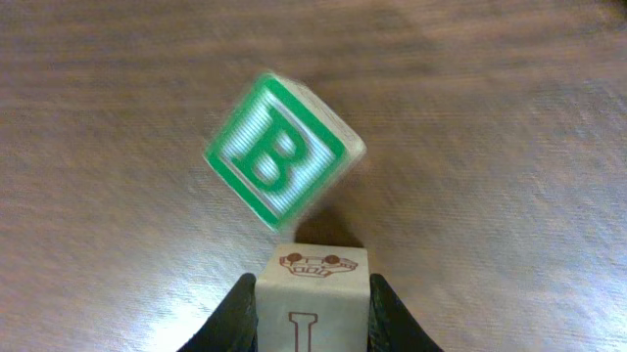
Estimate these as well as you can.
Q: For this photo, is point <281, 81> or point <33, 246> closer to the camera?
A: Point <281, 81>
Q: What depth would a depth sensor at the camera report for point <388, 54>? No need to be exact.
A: Approximately 4 inches
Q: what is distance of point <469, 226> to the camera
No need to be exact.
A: Approximately 4 inches
